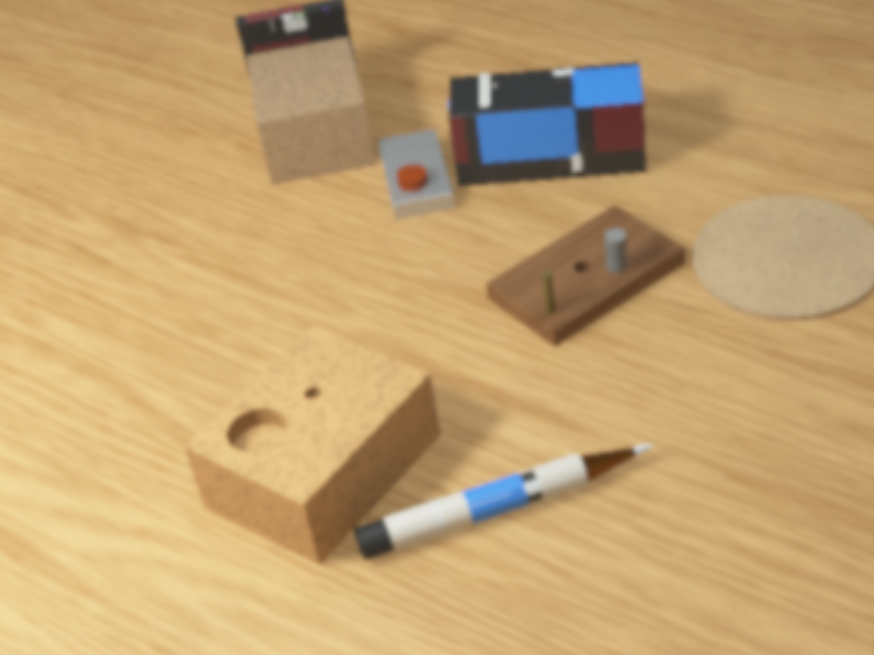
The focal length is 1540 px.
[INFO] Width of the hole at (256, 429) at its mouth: 2.9 centimetres
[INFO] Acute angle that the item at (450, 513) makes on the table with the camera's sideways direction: 18 deg
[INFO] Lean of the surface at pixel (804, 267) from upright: 90 deg
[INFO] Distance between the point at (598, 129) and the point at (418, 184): 11.0 centimetres
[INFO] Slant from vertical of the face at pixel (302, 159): 0 deg
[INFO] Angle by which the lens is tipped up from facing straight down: 49 deg
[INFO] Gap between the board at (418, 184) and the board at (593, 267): 7.7 centimetres
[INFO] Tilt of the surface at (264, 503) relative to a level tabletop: 90 deg
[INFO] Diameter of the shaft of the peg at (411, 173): 1.8 centimetres
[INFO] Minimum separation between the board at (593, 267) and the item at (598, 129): 4.2 centimetres
